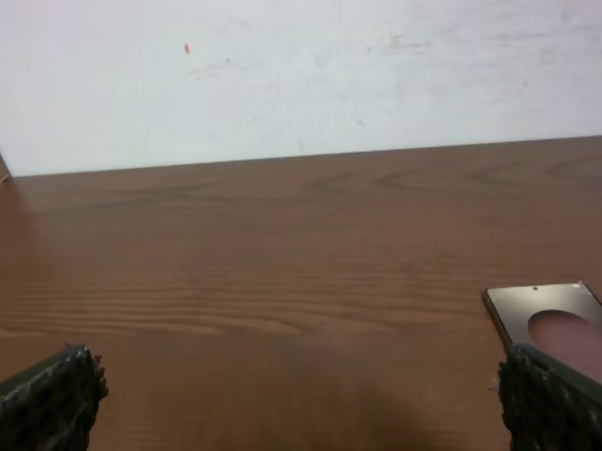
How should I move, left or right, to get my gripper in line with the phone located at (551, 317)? The answer is right.
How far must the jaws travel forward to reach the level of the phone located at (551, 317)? Estimated 7 inches.
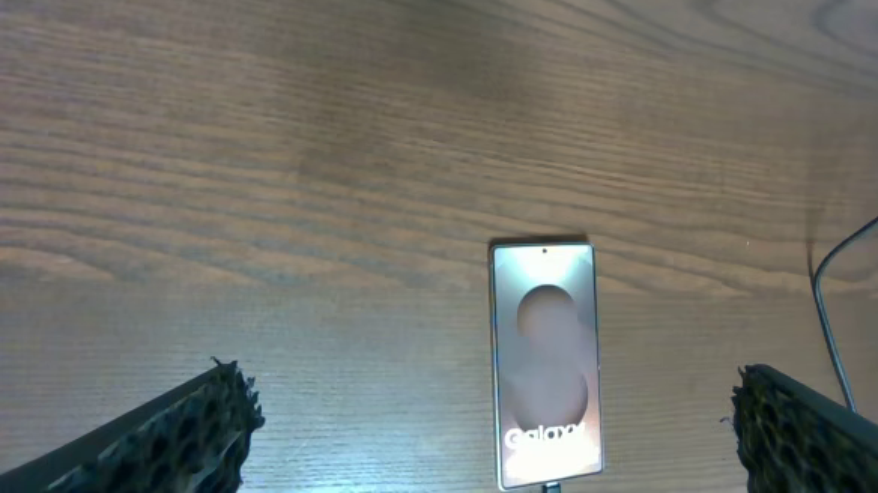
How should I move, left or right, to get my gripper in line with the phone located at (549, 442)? The answer is right.
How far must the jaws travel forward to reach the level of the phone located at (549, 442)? Estimated 6 inches.
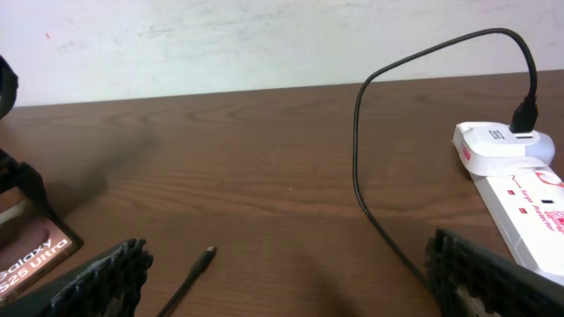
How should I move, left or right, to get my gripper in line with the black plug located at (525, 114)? The answer is right.
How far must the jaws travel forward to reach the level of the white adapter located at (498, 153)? Estimated 7 inches.
